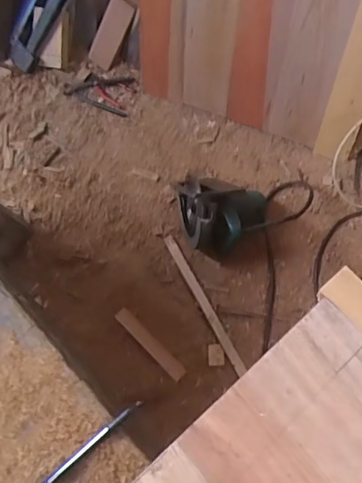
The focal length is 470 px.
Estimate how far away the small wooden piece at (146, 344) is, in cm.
110.7
